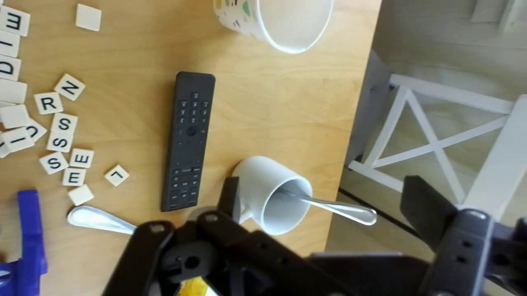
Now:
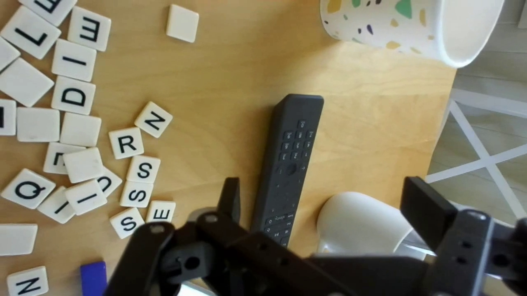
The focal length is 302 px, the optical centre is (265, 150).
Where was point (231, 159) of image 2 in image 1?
[140, 121]
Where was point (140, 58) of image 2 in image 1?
[55, 41]
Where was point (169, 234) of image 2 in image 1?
on the gripper
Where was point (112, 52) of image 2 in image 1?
[32, 37]
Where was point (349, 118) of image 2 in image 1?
[254, 95]
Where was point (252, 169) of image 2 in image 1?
[162, 131]
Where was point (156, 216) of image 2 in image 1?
[77, 160]
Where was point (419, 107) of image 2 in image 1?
[329, 89]
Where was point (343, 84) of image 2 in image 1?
[244, 67]
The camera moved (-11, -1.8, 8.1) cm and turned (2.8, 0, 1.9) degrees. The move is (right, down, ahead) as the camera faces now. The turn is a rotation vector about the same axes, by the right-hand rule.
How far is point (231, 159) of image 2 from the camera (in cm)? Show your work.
In image 1: (140, 121)
Lens distortion: small
With the camera's turn undone = (140, 121) rotated by (-2.8, 0, -1.9) degrees = (140, 140)
Disparity in x = 140 - 231 = -91 px
Pixels from centre = 140 - 265 = -125 px
Depth = (focal length * move right - pixels from centre * move ahead) / disparity = (302 * (-11) - (-125) * 8.1) / (-91) = (-3322 - (-1012.5)) / (-91) = -2309.5 / (-91) = 25.4 cm
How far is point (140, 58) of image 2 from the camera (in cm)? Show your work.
In image 1: (55, 41)
Lens distortion: small
With the camera's turn undone = (55, 41) rotated by (-2.8, 0, -1.9) degrees = (55, 64)
Disparity in x = 55 - 140 = -85 px
Pixels from centre = 55 - 265 = -210 px
Depth = (focal length * move right - pixels from centre * move ahead) / disparity = (302 * (-11) - (-210) * 8.1) / (-85) = (-3322 - (-1701)) / (-85) = -1621 / (-85) = 19.1 cm
